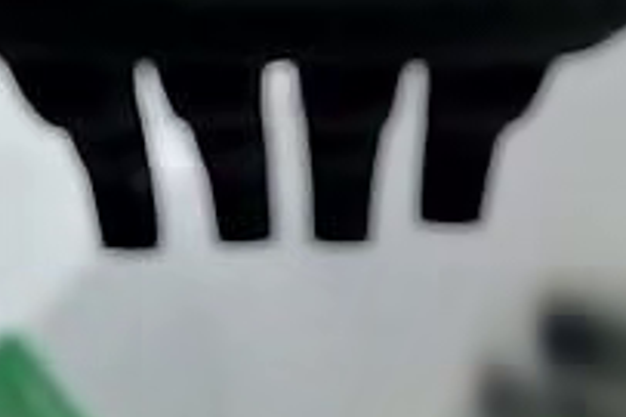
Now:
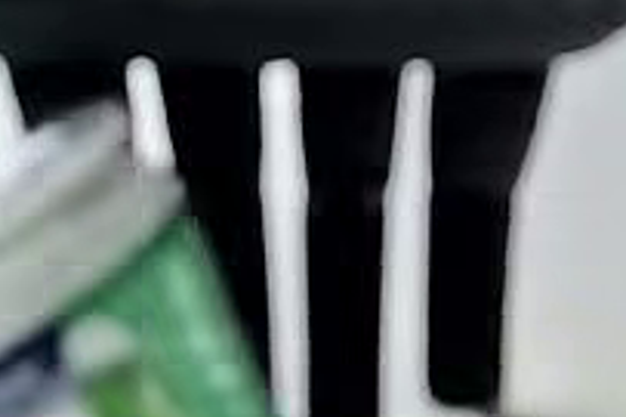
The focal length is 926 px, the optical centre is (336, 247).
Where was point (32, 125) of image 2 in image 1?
on the gripper
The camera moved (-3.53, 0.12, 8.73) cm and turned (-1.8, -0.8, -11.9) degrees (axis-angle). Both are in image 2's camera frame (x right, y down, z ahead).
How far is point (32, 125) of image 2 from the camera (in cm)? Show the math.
Same point in image 1: it moves with the camera, so can't triangulate
Estimated depth ≈ 10.2 cm
